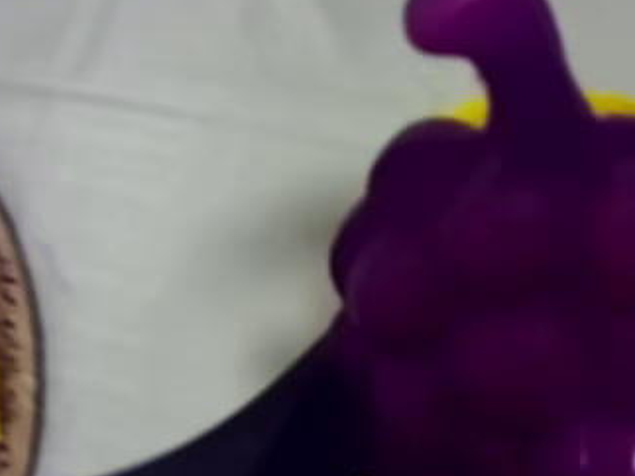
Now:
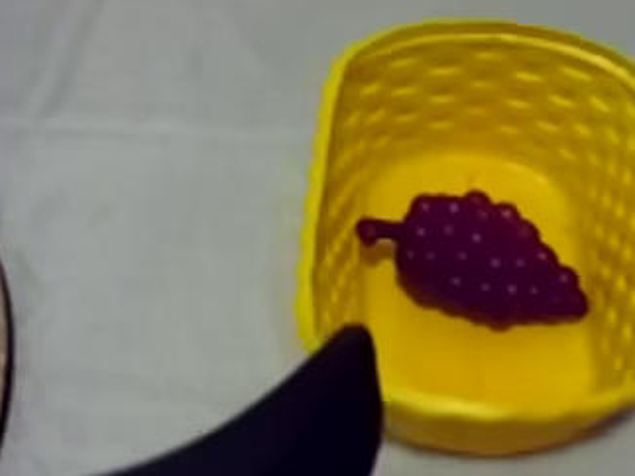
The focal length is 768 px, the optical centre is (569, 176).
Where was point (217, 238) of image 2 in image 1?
[260, 256]
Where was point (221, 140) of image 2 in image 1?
[269, 126]
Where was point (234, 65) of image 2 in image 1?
[291, 21]
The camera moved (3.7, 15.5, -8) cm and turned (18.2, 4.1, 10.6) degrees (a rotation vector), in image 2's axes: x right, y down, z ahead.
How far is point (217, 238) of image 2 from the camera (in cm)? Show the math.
Same point in image 1: (260, 256)
Lens distortion: too large to triangulate
Depth by eye ~ 41.9 cm
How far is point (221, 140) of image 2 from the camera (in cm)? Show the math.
Same point in image 1: (269, 126)
Lens distortion: too large to triangulate
Depth by eye ~ 45.8 cm
